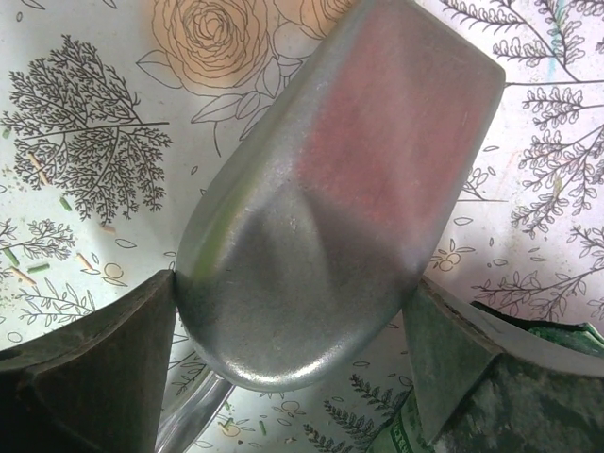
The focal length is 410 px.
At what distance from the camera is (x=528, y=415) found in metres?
0.069

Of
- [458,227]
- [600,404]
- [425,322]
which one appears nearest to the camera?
[600,404]

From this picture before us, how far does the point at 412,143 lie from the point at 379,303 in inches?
2.02

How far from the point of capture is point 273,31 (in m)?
0.128

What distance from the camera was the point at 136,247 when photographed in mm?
158

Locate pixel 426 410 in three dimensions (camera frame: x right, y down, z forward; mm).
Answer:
(37, 55, 122)

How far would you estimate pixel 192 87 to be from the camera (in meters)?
0.134

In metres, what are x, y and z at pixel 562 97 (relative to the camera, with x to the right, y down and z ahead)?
(0.084, -0.042, 0.133)

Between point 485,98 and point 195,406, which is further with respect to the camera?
point 195,406

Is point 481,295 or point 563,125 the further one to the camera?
point 481,295

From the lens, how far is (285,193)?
12.0 centimetres

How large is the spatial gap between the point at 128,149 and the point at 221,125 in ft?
0.114

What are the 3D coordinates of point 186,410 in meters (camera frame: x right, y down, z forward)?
(-0.054, 0.086, 0.189)

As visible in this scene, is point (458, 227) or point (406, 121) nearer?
point (406, 121)

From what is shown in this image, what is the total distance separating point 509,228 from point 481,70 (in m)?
0.059

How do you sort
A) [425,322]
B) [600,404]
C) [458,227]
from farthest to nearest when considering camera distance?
[458,227]
[425,322]
[600,404]

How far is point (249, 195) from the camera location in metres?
0.120

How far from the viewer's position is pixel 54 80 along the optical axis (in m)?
0.135

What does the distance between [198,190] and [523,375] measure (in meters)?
0.116

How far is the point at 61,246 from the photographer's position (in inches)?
6.24

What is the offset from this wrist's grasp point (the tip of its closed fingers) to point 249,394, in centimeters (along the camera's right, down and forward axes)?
(-2.1, 5.7, 3.6)

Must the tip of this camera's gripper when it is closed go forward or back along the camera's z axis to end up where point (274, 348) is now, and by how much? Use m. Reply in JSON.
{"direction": "back", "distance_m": 0.019}

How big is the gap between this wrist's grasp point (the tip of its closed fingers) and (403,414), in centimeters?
6.9

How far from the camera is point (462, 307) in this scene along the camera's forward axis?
0.347 ft

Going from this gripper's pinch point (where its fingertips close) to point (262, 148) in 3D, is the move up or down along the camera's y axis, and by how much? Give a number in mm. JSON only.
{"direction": "up", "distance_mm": 43}

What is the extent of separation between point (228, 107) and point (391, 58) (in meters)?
0.054
